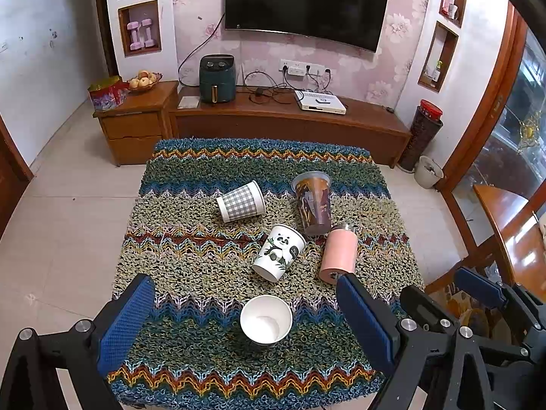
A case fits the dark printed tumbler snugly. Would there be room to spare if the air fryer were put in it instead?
no
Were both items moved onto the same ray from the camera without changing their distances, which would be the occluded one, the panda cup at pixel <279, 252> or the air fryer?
the air fryer
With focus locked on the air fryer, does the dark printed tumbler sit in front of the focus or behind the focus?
in front of the focus
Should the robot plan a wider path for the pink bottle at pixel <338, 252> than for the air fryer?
no
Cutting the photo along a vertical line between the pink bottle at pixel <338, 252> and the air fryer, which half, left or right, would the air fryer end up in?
left
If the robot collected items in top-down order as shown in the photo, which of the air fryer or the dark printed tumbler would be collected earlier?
the air fryer
